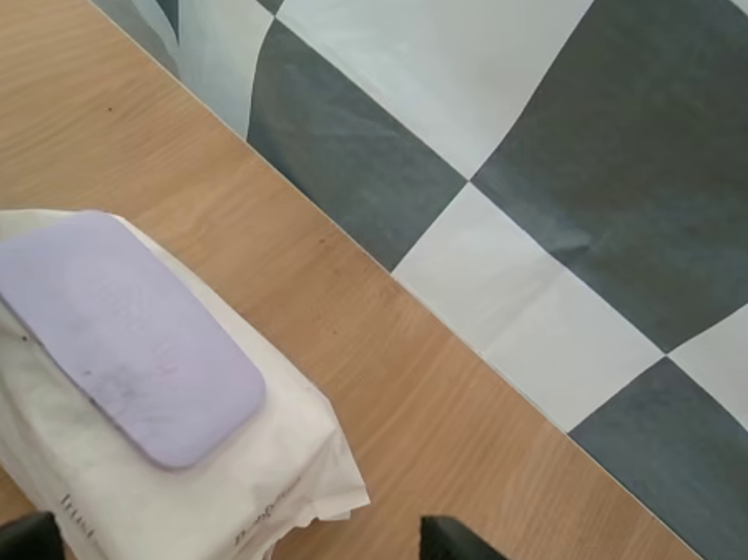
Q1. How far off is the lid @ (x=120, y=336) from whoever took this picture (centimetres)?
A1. The distance from the camera to the lid @ (x=120, y=336) is 25.4 cm.

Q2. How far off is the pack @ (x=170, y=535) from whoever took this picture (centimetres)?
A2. The distance from the camera to the pack @ (x=170, y=535) is 23.6 cm.

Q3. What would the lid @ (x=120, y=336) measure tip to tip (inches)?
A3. The actual length of the lid @ (x=120, y=336) is close to 4.6 in.

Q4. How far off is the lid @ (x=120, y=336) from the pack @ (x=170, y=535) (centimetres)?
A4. In the real scene, the pack @ (x=170, y=535) and the lid @ (x=120, y=336) are separated by 8.0 cm, point to point.

